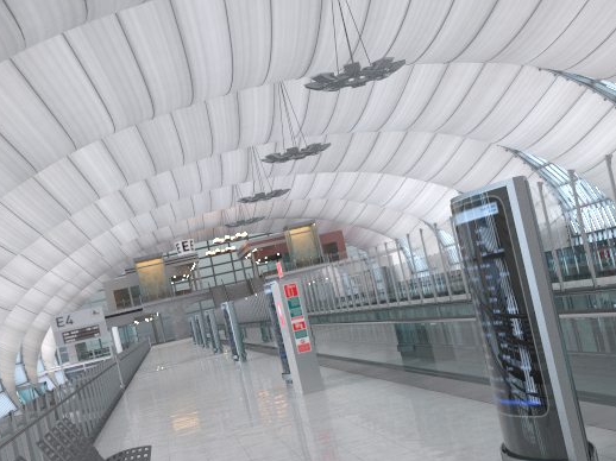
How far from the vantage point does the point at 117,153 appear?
61.9 metres

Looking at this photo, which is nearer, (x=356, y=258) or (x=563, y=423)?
(x=563, y=423)

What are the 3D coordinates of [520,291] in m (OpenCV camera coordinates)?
(1.21, 0.35, 5.97)

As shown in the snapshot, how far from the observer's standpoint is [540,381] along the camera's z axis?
594 cm

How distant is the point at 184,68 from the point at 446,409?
36.1 meters

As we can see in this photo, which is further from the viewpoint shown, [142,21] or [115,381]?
[142,21]

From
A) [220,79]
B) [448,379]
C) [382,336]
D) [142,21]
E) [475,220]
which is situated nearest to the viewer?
[475,220]

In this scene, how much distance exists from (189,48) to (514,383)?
3940cm

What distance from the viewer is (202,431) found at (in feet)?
47.1

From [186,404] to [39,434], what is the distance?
28.5 feet

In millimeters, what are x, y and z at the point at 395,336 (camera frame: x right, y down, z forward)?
(1248, 1520, 14957)

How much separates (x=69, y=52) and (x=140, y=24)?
298 cm

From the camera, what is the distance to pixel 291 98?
63.0 m

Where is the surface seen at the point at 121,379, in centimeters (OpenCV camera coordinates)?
(-561, 450, 3169)

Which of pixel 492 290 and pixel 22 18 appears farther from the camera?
pixel 22 18

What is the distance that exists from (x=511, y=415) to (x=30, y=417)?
634cm

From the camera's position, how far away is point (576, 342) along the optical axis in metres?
8.41

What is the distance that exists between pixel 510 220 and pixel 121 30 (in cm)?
3755

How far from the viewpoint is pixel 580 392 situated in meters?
8.52

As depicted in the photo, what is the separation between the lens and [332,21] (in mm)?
45602

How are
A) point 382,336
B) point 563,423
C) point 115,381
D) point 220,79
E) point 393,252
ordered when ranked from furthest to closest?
point 220,79, point 115,381, point 393,252, point 382,336, point 563,423

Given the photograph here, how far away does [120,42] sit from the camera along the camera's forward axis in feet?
139

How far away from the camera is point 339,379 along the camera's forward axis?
1773 cm
